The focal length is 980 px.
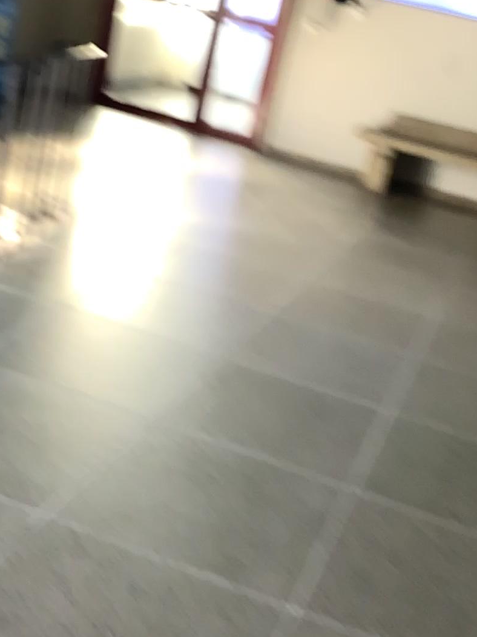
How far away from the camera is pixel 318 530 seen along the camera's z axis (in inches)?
110

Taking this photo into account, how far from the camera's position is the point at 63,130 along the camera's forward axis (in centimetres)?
467

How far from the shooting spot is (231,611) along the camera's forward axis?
2391 millimetres

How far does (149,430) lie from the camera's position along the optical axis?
10.4ft

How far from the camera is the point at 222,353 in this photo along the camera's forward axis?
3918mm

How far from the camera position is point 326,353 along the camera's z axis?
416 cm

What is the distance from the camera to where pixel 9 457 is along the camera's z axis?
2831 millimetres

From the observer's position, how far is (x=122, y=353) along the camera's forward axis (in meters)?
3.71

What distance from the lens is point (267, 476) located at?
3.04 metres

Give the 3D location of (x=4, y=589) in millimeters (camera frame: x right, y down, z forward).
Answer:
(-528, 607, 2306)
